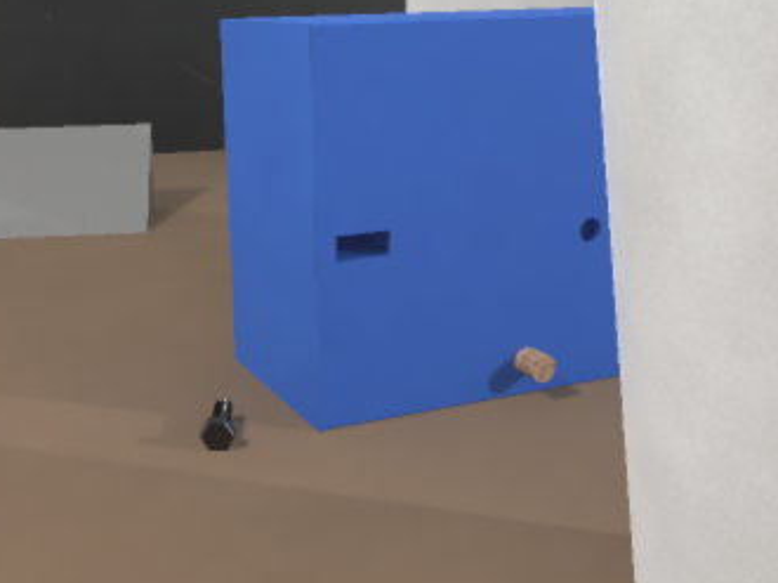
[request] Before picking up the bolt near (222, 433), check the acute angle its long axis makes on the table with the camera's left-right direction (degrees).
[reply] 86°
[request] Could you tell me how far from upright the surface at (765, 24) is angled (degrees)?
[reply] 7°
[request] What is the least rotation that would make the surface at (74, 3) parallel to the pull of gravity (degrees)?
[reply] 0°
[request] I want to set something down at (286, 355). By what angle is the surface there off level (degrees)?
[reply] 90°
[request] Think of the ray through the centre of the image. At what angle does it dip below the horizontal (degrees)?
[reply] 15°
